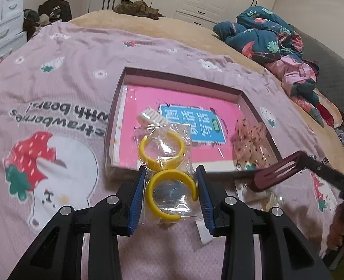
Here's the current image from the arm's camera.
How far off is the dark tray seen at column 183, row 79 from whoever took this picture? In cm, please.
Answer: Approximately 33.9 centimeters
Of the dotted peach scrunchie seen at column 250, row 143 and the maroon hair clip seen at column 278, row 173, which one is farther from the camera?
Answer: The dotted peach scrunchie
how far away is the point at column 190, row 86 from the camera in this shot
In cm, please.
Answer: Approximately 35.3 centimeters
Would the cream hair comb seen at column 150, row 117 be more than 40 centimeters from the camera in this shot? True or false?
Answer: False
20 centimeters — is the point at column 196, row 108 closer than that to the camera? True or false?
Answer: False
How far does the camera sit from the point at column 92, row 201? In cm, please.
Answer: Approximately 16.0 centimeters
